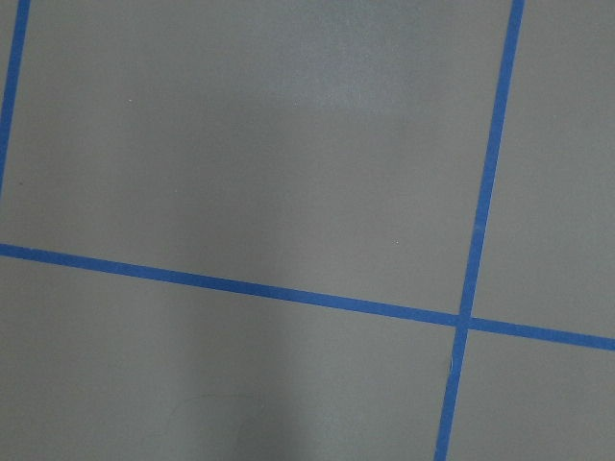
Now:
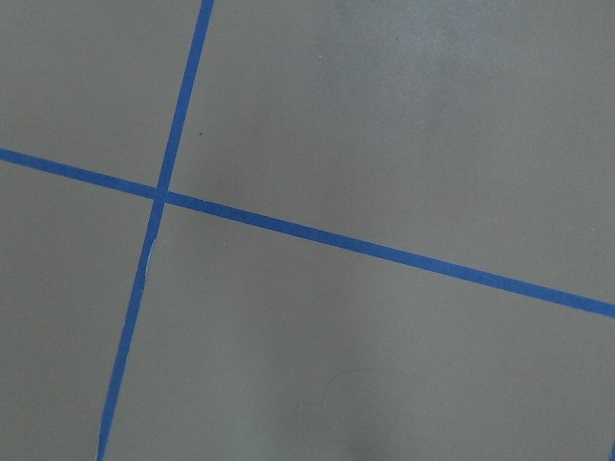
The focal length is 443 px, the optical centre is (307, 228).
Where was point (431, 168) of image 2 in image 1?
[247, 198]
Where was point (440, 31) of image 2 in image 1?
[242, 69]
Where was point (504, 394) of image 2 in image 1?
[336, 403]
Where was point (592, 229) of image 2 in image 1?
[397, 241]
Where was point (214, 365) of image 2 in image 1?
[59, 409]
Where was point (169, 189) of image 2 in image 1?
out of view
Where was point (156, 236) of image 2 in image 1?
out of view
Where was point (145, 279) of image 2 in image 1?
out of view
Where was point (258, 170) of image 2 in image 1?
[82, 214]
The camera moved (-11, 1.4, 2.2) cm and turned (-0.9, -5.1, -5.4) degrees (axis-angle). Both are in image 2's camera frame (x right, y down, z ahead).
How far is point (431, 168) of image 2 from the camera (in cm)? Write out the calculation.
Match in image 1: (247, 198)
Lens distortion: small
Corrected for the turn = (247, 198) rotated by (0.9, 5.1, 5.4) degrees = (290, 188)
Disparity in x = 290 - 431 = -141 px
Pixels from centre = 290 - 307 = -17 px
Depth = (focal length * move right - pixels from centre * move ahead) / disparity = (443 * (-11) - (-17) * 2.2) / (-141) = (-4873 - (-37.4)) / (-141) = -4835.6 / (-141) = 34.3 cm
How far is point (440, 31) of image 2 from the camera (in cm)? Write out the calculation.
Match in image 1: (242, 69)
Lens distortion: small
Corrected for the turn = (242, 69) rotated by (0.9, 5.1, 5.4) degrees = (297, 59)
Disparity in x = 297 - 440 = -143 px
Pixels from centre = 297 - 307 = -10 px
Depth = (focal length * move right - pixels from centre * move ahead) / disparity = (443 * (-11) - (-10) * 2.2) / (-143) = (-4873 - (-22)) / (-143) = -4851 / (-143) = 33.9 cm
